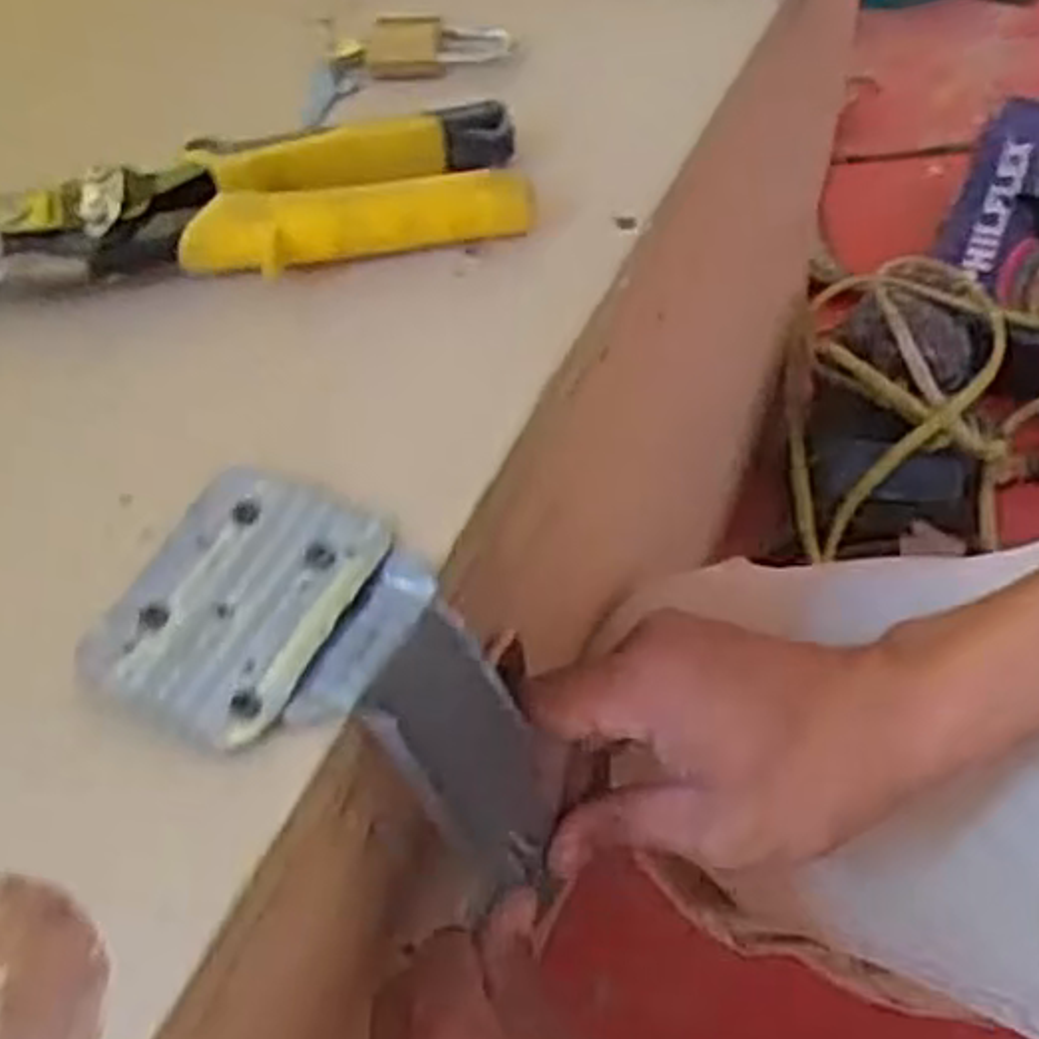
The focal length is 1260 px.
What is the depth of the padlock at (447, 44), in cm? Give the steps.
Edges: (361, 48), (514, 48)
True size ~ 6.0 cm
Size in the image = 514 - 361 = 153 px
Depth = focal length * true size / size in the image = 1260 * 6.0 / 153 = 49.4 cm
